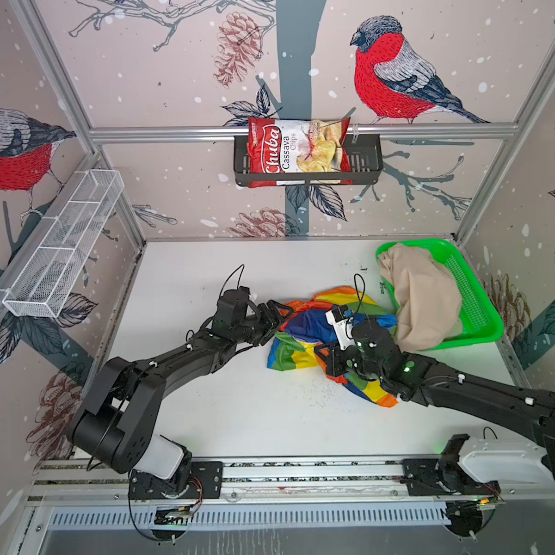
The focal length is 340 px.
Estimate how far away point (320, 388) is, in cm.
88.3
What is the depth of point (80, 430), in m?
0.45
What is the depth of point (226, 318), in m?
0.70
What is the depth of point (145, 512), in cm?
71.0
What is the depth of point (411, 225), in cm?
125.9
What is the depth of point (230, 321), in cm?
69.7
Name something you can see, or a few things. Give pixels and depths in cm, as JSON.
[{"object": "green plastic tray", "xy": [479, 322], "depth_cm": 96.4}, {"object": "black wire basket", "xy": [364, 153], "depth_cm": 98.0}, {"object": "red cassava chips bag", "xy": [293, 156], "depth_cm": 91.1}, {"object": "white wire mesh shelf", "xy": [64, 239], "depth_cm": 81.0}]
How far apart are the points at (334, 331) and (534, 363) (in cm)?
61.8
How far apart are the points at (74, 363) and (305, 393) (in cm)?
62.2
